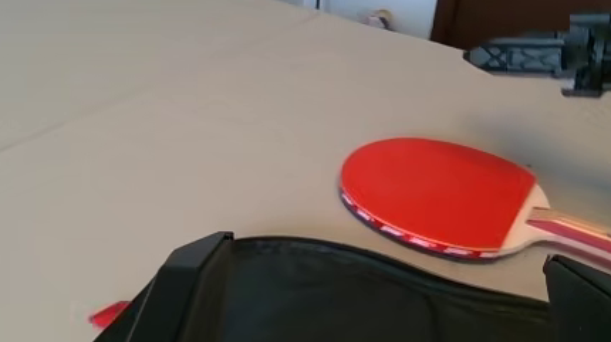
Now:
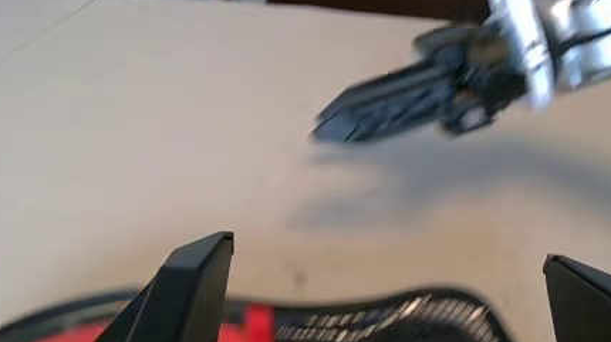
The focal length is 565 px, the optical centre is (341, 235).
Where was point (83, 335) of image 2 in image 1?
hidden
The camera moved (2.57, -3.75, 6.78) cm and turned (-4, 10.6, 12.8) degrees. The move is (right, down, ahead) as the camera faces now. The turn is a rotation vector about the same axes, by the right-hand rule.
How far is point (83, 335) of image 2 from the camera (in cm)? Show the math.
Match in image 1: hidden, so can't triangulate
Depth by eye ~ 29.2 cm
